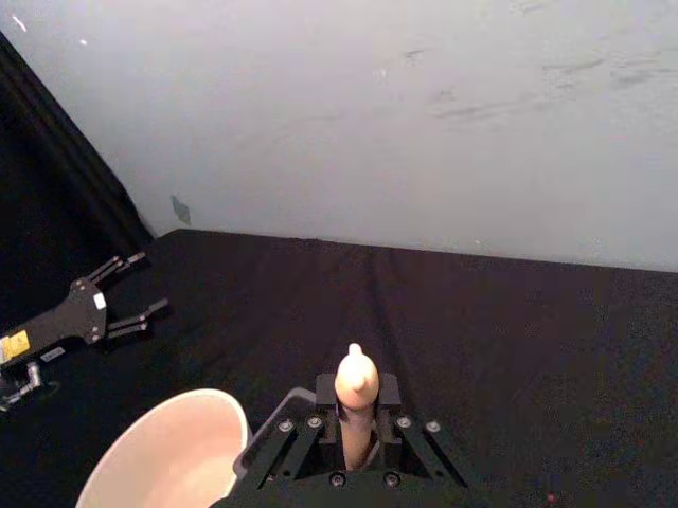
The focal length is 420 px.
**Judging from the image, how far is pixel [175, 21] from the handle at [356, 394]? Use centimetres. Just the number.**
54.0

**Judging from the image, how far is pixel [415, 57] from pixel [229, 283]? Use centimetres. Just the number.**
40.3

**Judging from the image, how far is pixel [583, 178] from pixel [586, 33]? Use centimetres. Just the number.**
11.4

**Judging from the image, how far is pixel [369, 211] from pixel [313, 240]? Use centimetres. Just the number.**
13.0

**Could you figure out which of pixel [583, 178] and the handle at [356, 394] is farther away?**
pixel [583, 178]

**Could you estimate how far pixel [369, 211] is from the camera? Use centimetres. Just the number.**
52.6

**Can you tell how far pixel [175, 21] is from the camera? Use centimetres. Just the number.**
51.1

